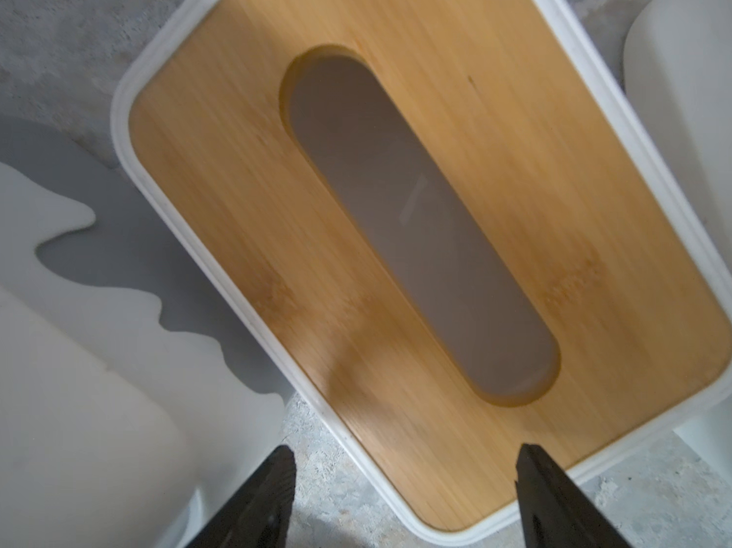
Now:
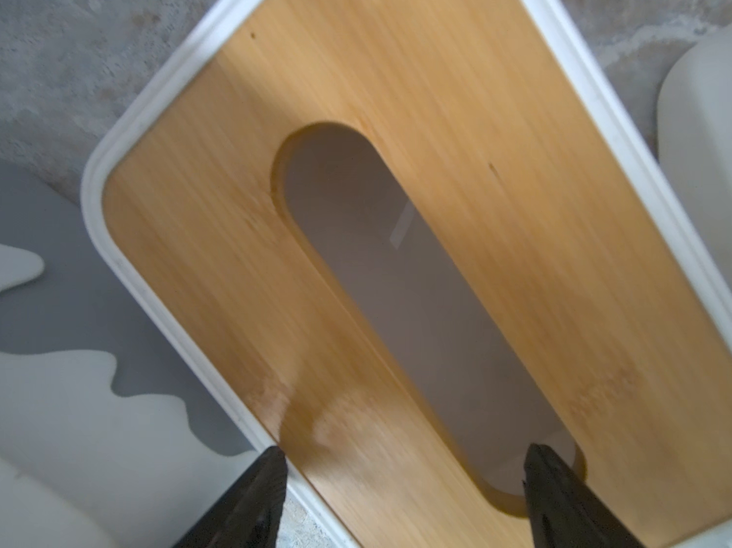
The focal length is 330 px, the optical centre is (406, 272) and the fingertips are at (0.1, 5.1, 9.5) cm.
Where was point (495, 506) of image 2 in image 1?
[478, 395]
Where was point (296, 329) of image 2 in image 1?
[301, 235]
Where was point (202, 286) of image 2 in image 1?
[217, 199]
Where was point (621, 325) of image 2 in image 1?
[585, 219]
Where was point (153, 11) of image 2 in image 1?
out of view
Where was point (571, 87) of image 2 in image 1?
[535, 10]
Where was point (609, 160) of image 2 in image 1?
[569, 69]
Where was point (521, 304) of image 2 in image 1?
[499, 203]
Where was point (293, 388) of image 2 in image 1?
[298, 292]
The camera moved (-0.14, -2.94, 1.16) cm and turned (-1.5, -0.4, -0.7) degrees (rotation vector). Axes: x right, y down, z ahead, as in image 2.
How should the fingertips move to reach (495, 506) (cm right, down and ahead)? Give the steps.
In image 1: (478, 395)
Lens distortion: small
Without the rotation = (478, 395) rotated by (1.5, 0.4, 0.7) degrees = (478, 386)
Shift in y = 386 - 506 = -120 px
Pixels from centre = 386 - 272 = 114 px
Depth = (focal length × move down - pixels from centre × move ahead) / shift = (330 × (-2.94) - 114 × 1.16) / (-120) = (-970.2 - 132.24) / (-120) = -1102.44 / (-120) = 9.2 cm
Right of the camera ≈ 2.5 cm
Down from the camera ≈ 6.1 cm
From the fingertips = (right, down, depth) - fingertips = (2.5, 6.1, 9.2) - (0.1, 5.1, 9.5) = (2.4, 1.0, -0.3) cm
Between the fingers? maybe
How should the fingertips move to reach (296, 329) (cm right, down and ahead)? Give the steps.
In image 1: (301, 235)
Lens distortion: small
Without the rotation = (301, 235) rotated by (1.5, 0.4, 0.7) degrees = (304, 225)
Shift in y = 225 - 329 = -104 px
Pixels from centre = 225 - 272 = -47 px
Depth = (focal length × move down - pixels from centre × move ahead) / shift = (330 × (-2.94) - (-47) × 1.16) / (-104) = (-970.2 - (-54.52)) / (-104) = -915.68 / (-104) = 8.8 cm
Right of the camera = (x - centre x) × depth / focal length = (296 - 406) × 8.8 / 330 = -2.9 cm
Down from the camera = (y - centre y) × depth / focal length = (329 - 272) × 8.8 / 330 = 1.5 cm
From the fingertips = (right, down, depth) - fingertips = (-2.9, 1.5, 8.8) - (0.1, 5.1, 9.5) = (-3.0, -3.6, -0.7) cm
Between the fingers? no
